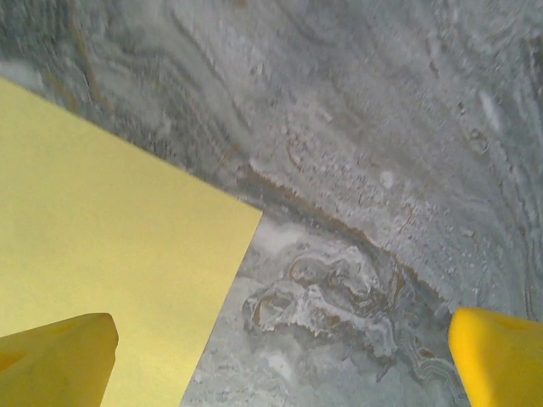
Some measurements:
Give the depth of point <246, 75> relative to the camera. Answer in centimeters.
15.2 centimeters
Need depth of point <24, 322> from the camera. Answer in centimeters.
11.4 centimeters
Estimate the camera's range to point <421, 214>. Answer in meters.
0.206 meters
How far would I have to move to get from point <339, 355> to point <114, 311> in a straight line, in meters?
0.116 meters
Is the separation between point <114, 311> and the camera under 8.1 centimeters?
no
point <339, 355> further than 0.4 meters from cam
no
